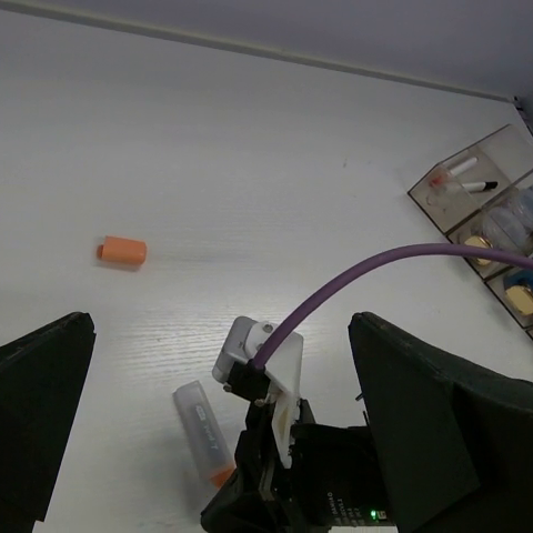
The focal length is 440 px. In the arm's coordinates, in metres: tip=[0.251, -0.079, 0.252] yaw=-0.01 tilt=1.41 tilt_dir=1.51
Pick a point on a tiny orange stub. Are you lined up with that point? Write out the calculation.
Tiny orange stub: at (117, 249)
Where the gripper would land if it went straight down: (135, 433)
Gap right in the image ~ -0.036 m
Gap up in the image ~ 0.157 m
Image right, in the arm's axes = (cos(yaw), sin(yaw)) = (cos(-0.01), sin(-0.01)) = (1.000, -0.010)
Image up, in the arm's axes = (-sin(yaw), cos(yaw)) = (0.010, 1.000)
Move = gap right * image right + gap up * image up = -0.036 * (1.000, -0.010) + 0.157 * (0.010, 1.000) = (-0.034, 0.157) m
Target = tip + move = (0.251, -0.079) + (-0.034, 0.157) = (0.217, 0.078) m
Distance to move = sqrt((-0.034)**2 + 0.157**2) = 0.161 m
Lined up (within 0.02 m)? 0.161 >= 0.02, so no
